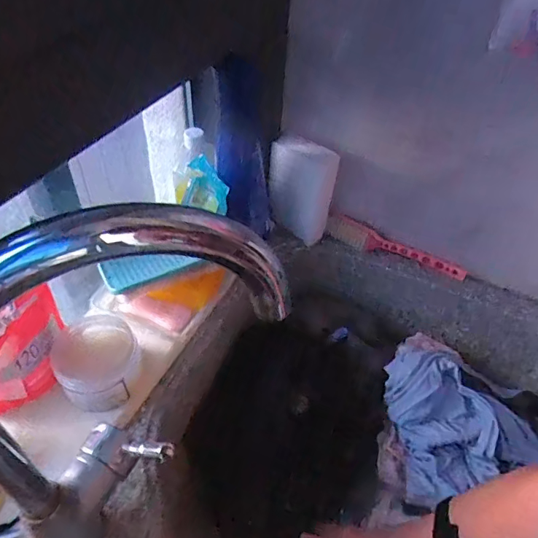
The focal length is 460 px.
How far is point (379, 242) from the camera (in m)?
0.652
